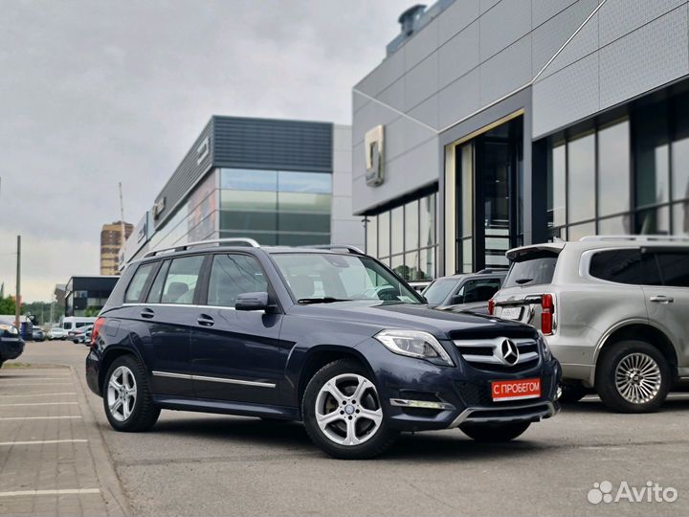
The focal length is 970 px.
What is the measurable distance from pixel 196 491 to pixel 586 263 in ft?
18.9

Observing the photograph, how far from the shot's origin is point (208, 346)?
795cm

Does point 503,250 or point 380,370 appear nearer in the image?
point 380,370

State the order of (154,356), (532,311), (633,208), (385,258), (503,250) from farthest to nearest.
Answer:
(385,258)
(503,250)
(633,208)
(532,311)
(154,356)

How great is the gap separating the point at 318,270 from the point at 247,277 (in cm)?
60

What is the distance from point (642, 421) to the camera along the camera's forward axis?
9266 mm

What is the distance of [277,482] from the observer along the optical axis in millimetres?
5941

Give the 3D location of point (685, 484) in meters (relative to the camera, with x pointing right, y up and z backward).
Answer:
(2.00, -1.33, -5.66)

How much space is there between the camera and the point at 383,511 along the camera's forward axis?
5.04 meters

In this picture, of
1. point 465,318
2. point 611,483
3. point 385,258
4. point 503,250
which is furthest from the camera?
point 385,258

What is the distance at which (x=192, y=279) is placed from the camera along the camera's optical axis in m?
8.60

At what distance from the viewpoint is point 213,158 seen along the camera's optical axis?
57.3 meters

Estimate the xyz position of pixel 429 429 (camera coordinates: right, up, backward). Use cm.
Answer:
(57, -115, -648)

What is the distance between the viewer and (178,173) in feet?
250

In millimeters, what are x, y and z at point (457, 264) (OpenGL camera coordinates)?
(3457, -190, -29422)

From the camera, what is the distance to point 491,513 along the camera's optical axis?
4941 millimetres

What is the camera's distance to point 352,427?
22.1 feet

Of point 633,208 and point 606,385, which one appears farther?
point 633,208

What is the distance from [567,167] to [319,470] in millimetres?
17374

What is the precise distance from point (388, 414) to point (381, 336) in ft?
1.77

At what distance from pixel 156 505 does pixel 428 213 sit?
28051 mm

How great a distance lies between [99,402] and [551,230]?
1322 cm

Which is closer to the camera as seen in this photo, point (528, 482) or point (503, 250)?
point (528, 482)
